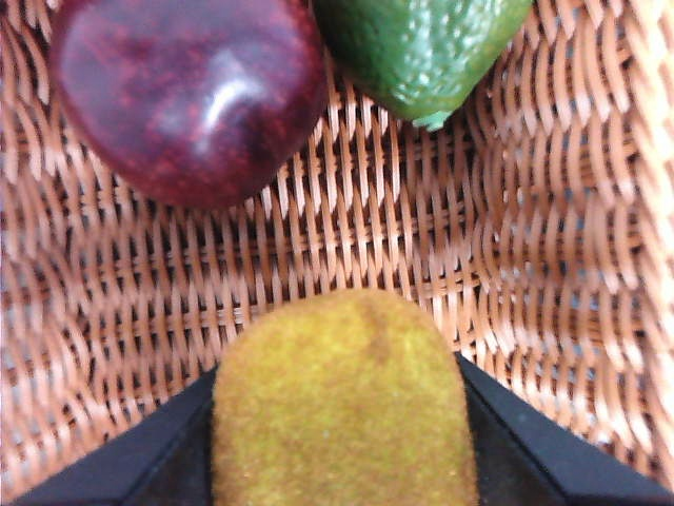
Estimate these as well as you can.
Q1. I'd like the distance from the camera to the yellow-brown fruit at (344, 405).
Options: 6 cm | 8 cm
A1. 8 cm

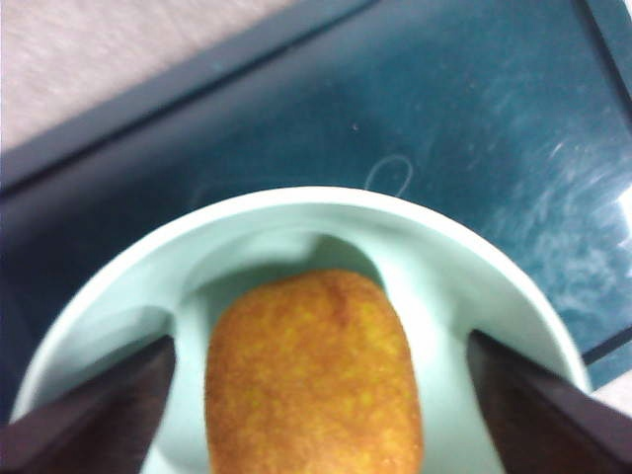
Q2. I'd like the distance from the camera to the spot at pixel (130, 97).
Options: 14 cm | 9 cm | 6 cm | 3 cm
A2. 14 cm

